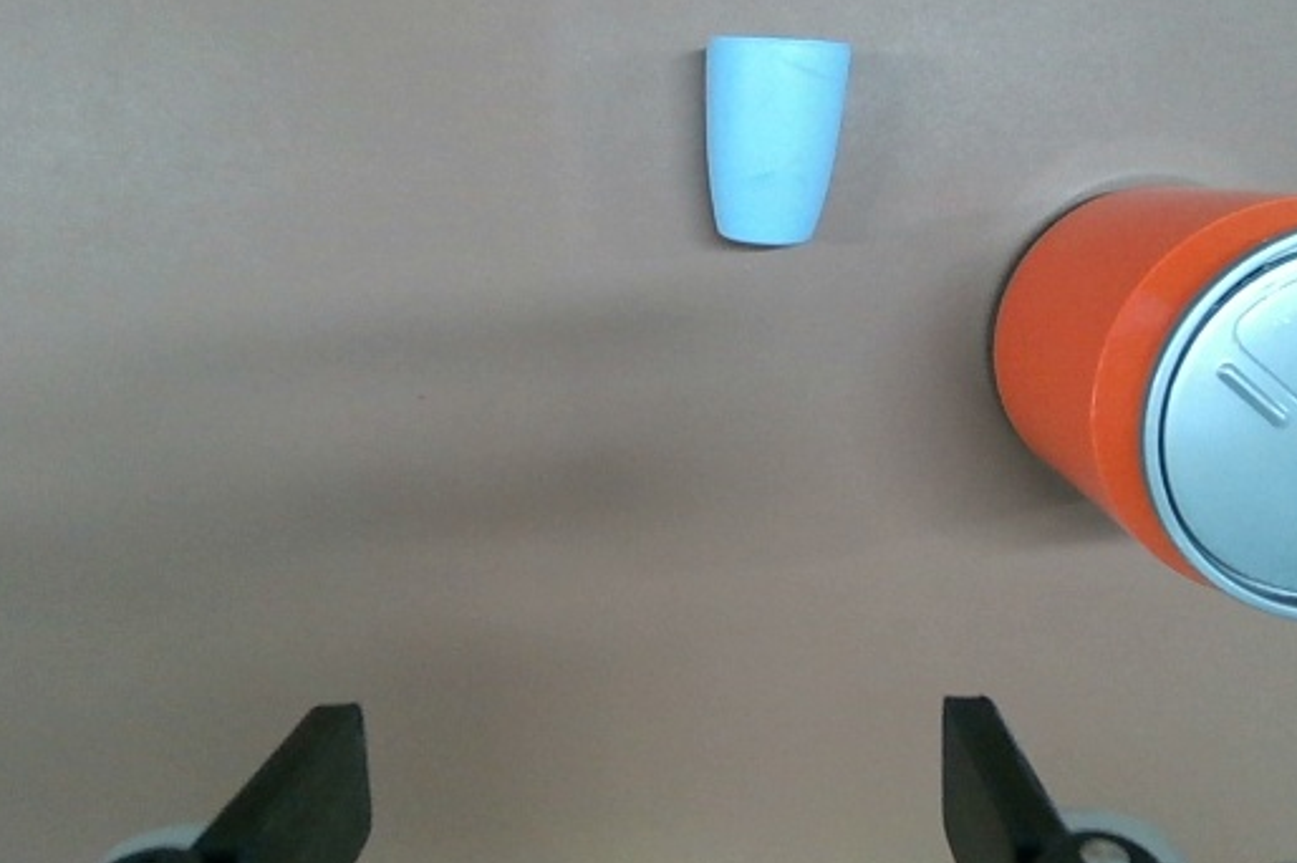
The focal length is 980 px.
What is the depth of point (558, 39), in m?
0.559
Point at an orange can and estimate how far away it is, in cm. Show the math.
Pixel: (1273, 379)
Opposite edges: (1257, 195), (1257, 604)
Span in the image = 604 − 195 = 409 px
Physical span ≈ 17.1 cm
Depth = focal length × physical span ÷ span in the image = 980 × 17.1 ÷ 409 = 41.0 cm
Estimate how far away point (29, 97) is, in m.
0.571
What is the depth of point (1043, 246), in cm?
54.5
